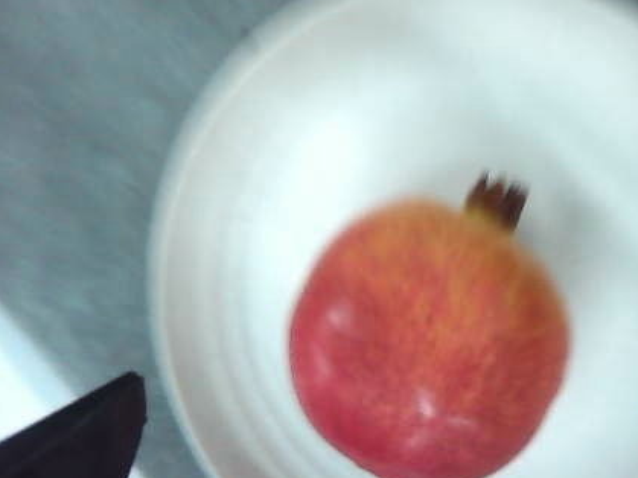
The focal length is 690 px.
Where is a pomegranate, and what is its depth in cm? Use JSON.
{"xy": [428, 338], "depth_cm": 15.1}
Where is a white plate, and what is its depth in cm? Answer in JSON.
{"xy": [428, 70], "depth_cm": 21.4}
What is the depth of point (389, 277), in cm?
15.8
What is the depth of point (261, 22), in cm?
23.2
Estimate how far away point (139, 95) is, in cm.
24.8
